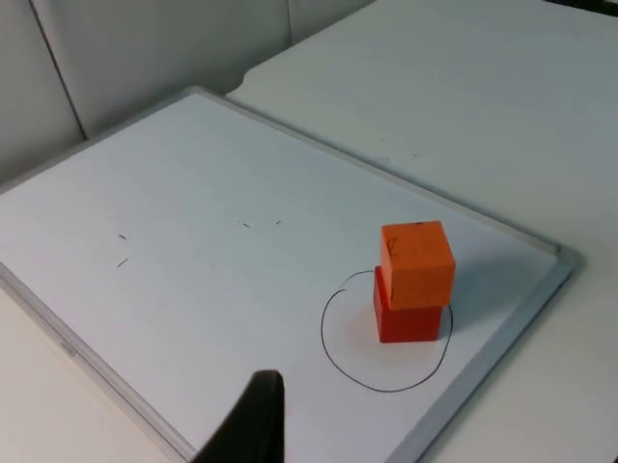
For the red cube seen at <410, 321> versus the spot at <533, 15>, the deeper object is the spot at <533, 15>.
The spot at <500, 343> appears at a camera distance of 52.2 cm.
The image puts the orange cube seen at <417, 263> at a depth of 45.8 cm.
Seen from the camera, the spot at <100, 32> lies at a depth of 76.6 cm.
